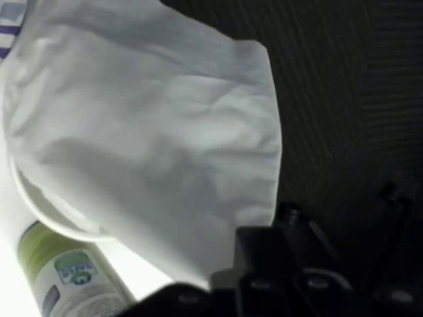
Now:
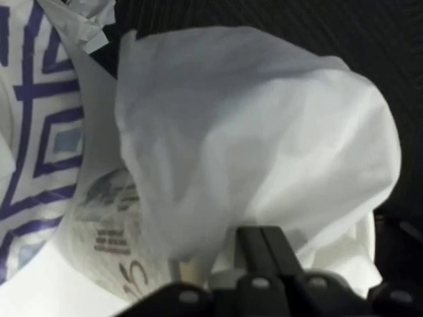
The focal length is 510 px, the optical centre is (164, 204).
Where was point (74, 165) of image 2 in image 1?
[12, 32]
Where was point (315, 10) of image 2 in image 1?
[293, 6]
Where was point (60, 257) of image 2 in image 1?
out of view
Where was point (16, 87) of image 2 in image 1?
out of view
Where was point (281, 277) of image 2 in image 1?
on the gripper
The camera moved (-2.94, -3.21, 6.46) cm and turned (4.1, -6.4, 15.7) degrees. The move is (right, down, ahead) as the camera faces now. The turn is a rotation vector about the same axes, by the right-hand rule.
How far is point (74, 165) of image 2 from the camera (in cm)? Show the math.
Same point in image 1: (12, 32)
Lens distortion: small
Without the rotation = (12, 32) rotated by (-4.1, 6.4, -15.7) degrees = (40, 113)
Disparity in y = 113 - 165 = -52 px
Pixels from centre = 113 - 204 = -91 px
Depth = (focal length * move down - pixels from centre * move ahead) / disparity = (510 * (-3.21) - (-91) * 6.46) / (-52) = (-1637.1 - (-587.86)) / (-52) = -1049.24 / (-52) = 20.2 cm
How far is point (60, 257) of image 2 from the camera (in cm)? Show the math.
Same point in image 1: out of view, so can't triangulate
Depth: about 24.9 cm
